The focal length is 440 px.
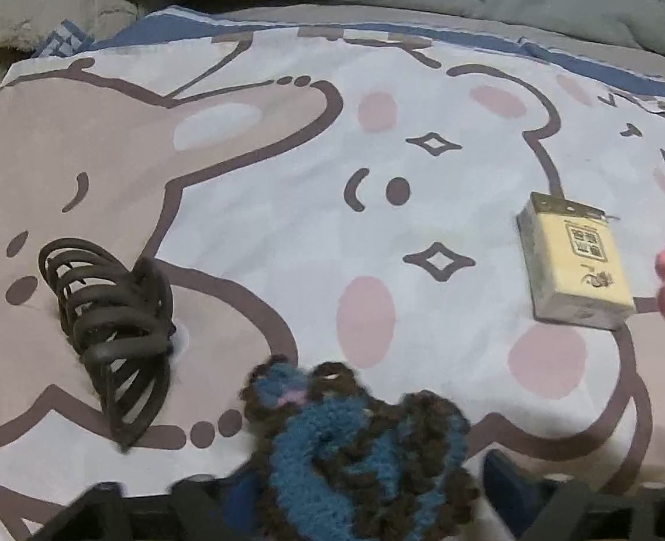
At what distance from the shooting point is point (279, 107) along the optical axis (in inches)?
12.02

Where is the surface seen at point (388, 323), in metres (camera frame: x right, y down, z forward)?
(0.026, 0.025, 0.202)

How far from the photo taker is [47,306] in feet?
0.702

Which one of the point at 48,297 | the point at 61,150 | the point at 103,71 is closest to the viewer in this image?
the point at 48,297

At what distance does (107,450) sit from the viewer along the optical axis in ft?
0.554

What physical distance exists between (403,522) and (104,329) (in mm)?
132

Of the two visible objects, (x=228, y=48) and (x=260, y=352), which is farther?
(x=228, y=48)

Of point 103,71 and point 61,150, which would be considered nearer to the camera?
point 61,150

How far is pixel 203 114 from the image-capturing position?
308 mm

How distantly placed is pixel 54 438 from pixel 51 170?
0.211 m

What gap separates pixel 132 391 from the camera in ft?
0.573

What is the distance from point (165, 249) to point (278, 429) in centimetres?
15.4

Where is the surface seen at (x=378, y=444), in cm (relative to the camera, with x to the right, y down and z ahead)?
(1.3, 5.0, 11.9)

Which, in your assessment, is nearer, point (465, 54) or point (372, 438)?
point (372, 438)

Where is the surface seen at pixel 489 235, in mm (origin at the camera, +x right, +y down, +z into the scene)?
(88, -22, 237)

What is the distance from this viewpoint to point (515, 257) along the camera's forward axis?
0.228 m

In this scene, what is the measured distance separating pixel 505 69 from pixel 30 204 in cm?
40.6

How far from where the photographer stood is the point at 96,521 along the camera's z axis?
0.250ft

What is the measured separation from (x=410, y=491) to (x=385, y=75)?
311 mm

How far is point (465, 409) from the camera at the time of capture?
177mm

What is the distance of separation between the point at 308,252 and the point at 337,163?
72 mm

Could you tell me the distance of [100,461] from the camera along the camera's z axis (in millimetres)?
166

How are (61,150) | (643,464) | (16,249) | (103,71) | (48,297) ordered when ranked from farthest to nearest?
(103,71) > (61,150) > (16,249) > (48,297) > (643,464)
